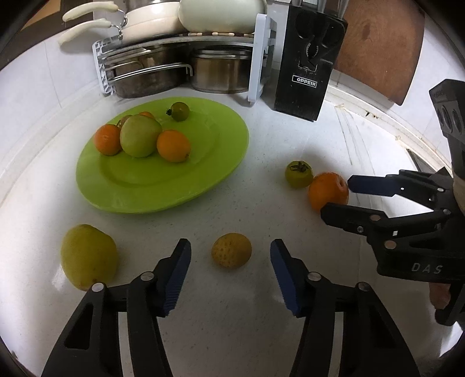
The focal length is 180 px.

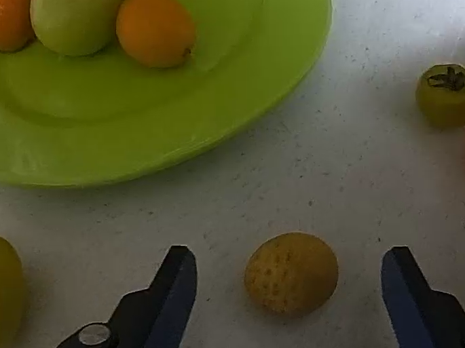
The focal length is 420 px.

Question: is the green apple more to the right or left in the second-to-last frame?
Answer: Left.

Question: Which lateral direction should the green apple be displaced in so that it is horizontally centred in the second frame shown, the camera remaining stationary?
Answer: Right.

